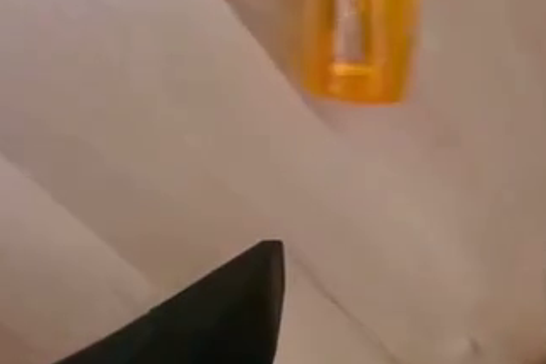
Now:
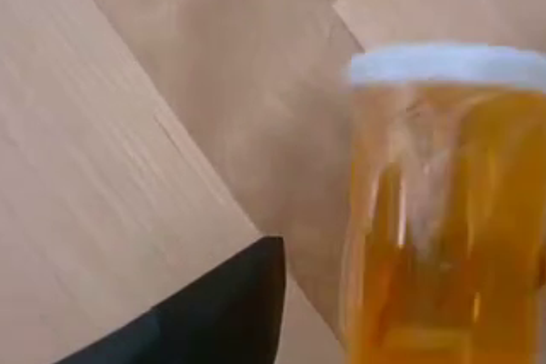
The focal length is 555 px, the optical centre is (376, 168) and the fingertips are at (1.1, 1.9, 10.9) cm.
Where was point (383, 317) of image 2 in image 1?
[328, 56]
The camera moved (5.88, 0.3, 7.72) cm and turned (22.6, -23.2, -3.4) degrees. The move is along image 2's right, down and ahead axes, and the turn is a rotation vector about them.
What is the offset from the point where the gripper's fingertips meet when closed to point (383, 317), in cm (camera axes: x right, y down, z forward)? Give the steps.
In image 1: (328, 56)
Lens distortion: small
With the camera's turn undone = (328, 56) rotated by (-22.6, 23.2, 3.4) degrees = (562, 285)
Parallax in x = 562 - 383 = 179 px
Pixels from centre = 562 - 376 = 186 px
Depth = (focal length * move right - pixels from centre * move ahead) / parallax = (555 * 5.88 - 186 * 7.72) / 179 = (3263.4 - 1435.92) / 179 = 1827.48 / 179 = 10.2 cm
Right of the camera = (x - centre x) * depth / focal length = (383 - 376) * 10.2 / 555 = 0.1 cm
Down from the camera = (y - centre y) * depth / focal length = (317 - 168) * 10.2 / 555 = 2.7 cm
From the fingertips = (right, down, depth) - fingertips = (0.1, 2.7, 10.2) - (1.1, 1.9, 10.9) = (-1.0, 0.8, -0.7) cm
Would closing now pinch that exact spot? yes
